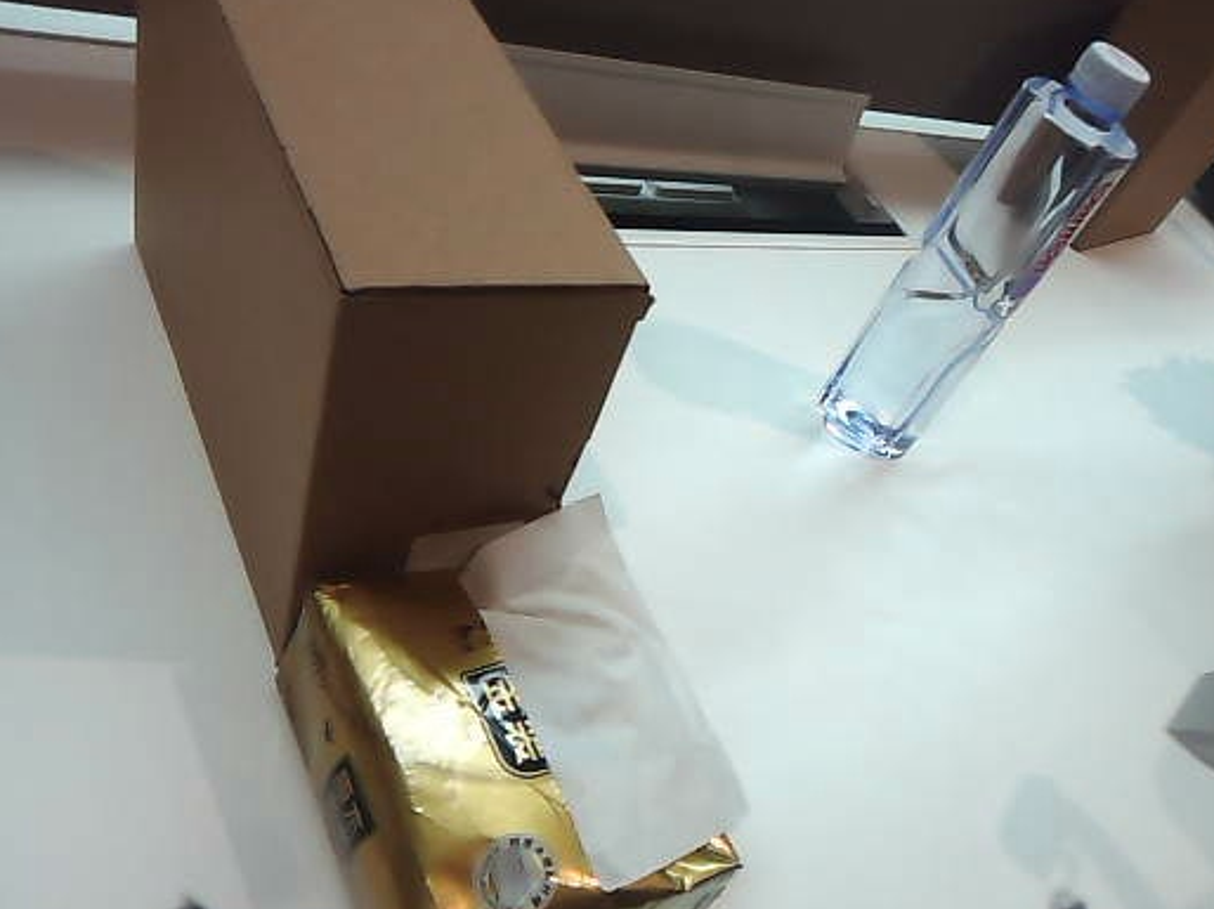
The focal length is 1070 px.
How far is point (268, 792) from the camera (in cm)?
35.1
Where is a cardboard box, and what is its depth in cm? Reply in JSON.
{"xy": [400, 301], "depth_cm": 27.5}
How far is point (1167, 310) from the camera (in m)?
0.93
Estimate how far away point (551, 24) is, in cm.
66.7
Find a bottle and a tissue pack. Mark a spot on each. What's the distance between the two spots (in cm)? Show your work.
Bottle: pixel (1056, 149), depth ≈ 48.5 cm
Tissue pack: pixel (485, 905), depth ≈ 29.7 cm
Difference across the image ≈ 34.7 cm
Depth difference = 48.5 - 29.7 = 18.8 cm
Straight-line distance = sqrt(difference across the image^2 + depth difference^2) = sqrt(34.7^2 + 18.8^2) = 39.5 cm
